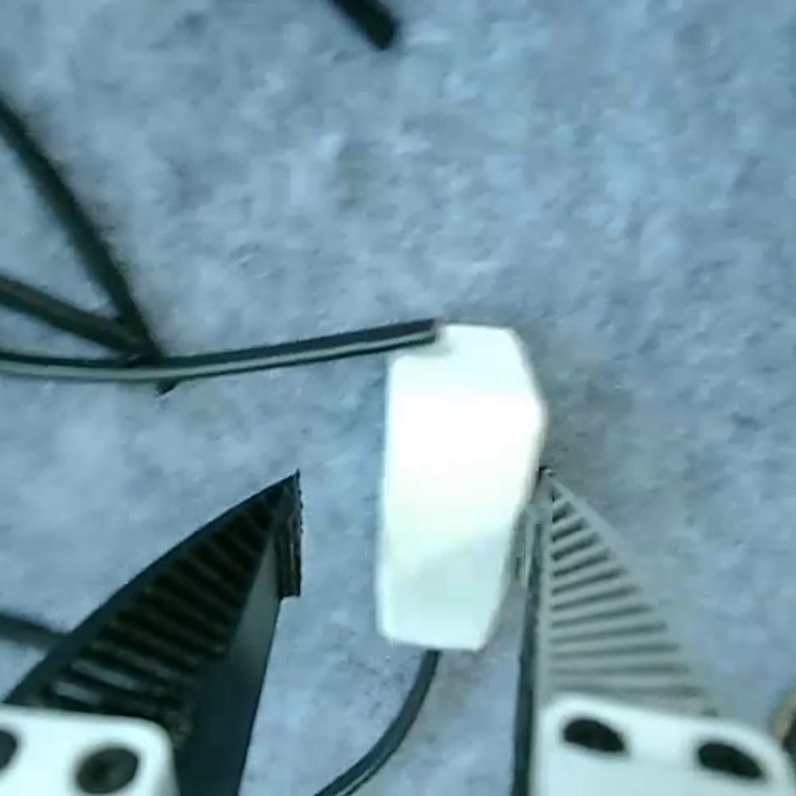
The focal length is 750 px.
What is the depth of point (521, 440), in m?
0.106
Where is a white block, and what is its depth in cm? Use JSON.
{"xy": [456, 481], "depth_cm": 11.0}
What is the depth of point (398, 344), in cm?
11.6
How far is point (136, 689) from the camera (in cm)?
8.5
